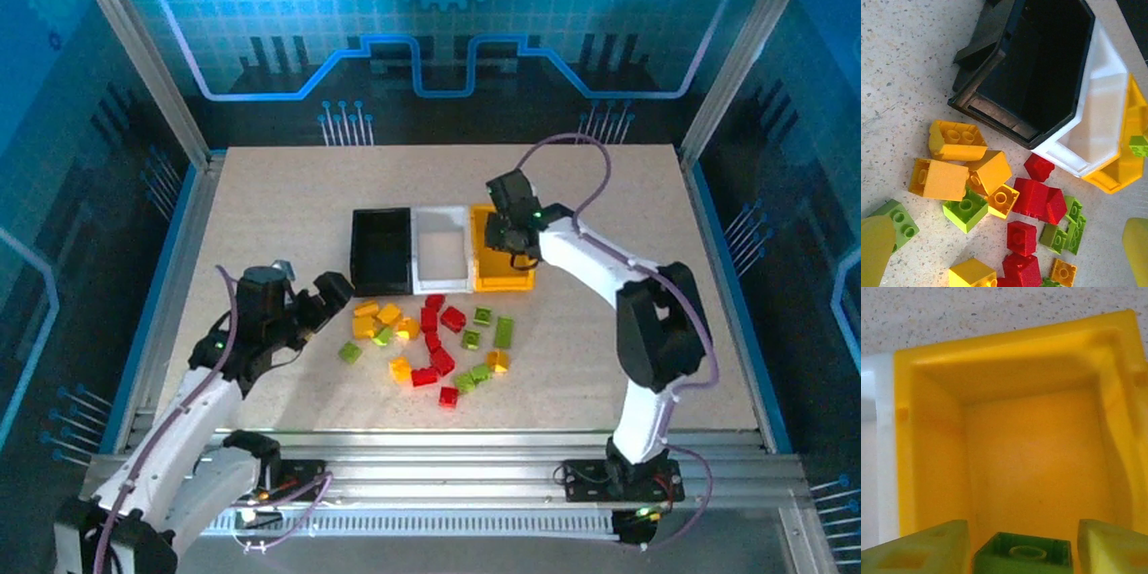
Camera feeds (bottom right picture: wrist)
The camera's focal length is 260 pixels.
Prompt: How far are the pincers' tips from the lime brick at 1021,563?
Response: 0.4in

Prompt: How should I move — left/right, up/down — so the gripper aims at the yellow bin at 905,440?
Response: 2.2in left / 0.6in up

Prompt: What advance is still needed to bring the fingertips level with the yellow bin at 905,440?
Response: 1.6in

